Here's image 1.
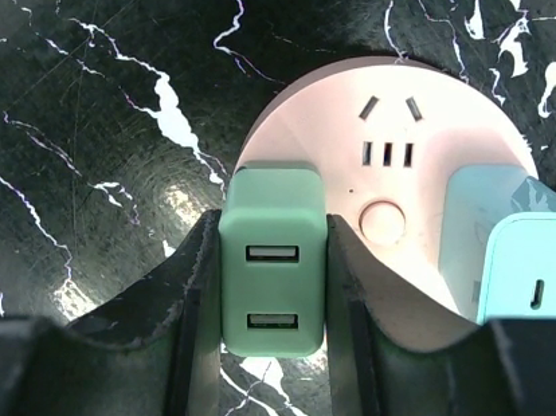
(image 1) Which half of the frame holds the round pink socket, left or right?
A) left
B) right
B
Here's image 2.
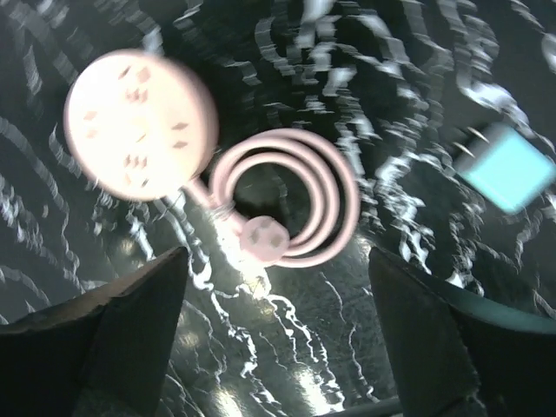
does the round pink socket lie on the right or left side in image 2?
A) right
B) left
B
